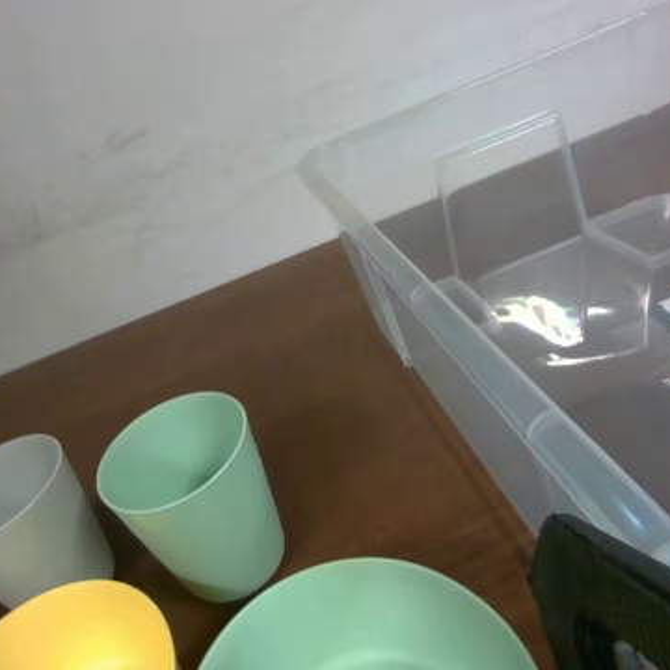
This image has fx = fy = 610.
Were the photo reflected across its vertical midline, where would the cup end up, left or right? right
Would panning the wrist camera slightly left bring the cup nearer the image centre? yes
